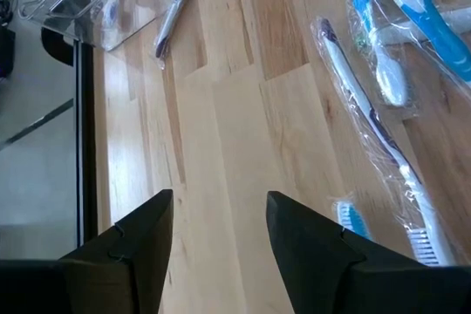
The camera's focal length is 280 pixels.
### Where is the blue-bristled toothbrush near (457,61) left-right relative to the gripper fingers, and how far (millimetres)? No need to be exact. Answer in a sentence.
The lateral offset of the blue-bristled toothbrush near (457,61) from the gripper fingertips is 141 millimetres right.

### gripper pushed 49 millimetres where it points... still short of the blue-bristled toothbrush near (457,61)? (yes/no)
yes

### in gripper frame, up/down to the blue-bristled toothbrush near (457,61) (millimetres)? No need to be exact. Answer in a sentence.
In the wrist camera image, the vertical offset of the blue-bristled toothbrush near (457,61) from the gripper's pointing line is 54 millimetres up.

